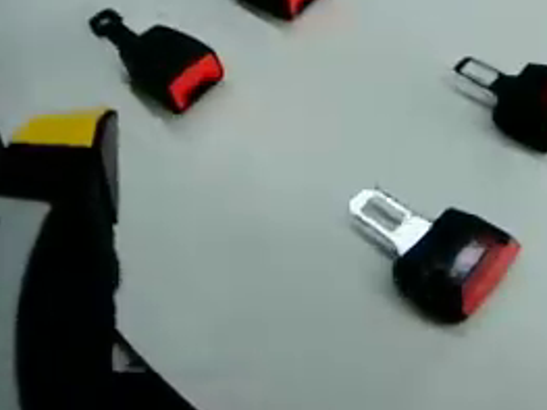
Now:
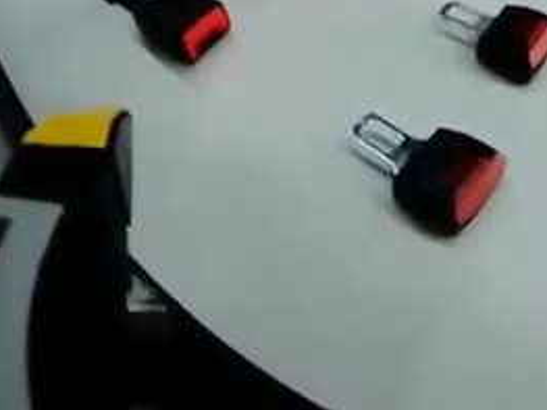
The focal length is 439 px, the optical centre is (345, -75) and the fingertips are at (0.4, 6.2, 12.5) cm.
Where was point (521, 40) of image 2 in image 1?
[543, 106]
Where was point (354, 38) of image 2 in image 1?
[359, 93]
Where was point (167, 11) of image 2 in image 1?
[156, 53]
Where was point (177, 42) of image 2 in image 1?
[166, 89]
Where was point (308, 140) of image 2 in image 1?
[306, 210]
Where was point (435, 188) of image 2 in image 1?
[441, 275]
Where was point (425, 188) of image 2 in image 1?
[431, 274]
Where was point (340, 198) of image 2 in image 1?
[336, 279]
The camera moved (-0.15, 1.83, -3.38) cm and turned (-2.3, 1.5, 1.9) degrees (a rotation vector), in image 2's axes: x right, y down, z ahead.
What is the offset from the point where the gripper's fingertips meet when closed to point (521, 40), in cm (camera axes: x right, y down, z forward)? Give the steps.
Match in image 1: (543, 106)
Lens distortion: too large to triangulate
Depth by eye ≈ 26.0 cm
Right of the camera ≈ 11.3 cm
Down from the camera ≈ 7.4 cm
From the fingertips = (right, down, depth) - fingertips = (11.3, 7.4, 26.0) - (0.4, 6.2, 12.5) = (10.9, 1.2, 13.5) cm
Would the fingertips close on that exact spot? no
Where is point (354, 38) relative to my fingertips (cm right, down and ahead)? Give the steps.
Match in image 1: (359, 93)
Lens distortion: too large to triangulate
Depth by eye ≈ 31.5 cm
Right of the camera ≈ 0.7 cm
Down from the camera ≈ 8.3 cm
From the fingertips = (right, down, depth) - fingertips = (0.7, 8.3, 31.5) - (0.4, 6.2, 12.5) = (0.3, 2.1, 19.0) cm
Would the fingertips close on that exact spot? no
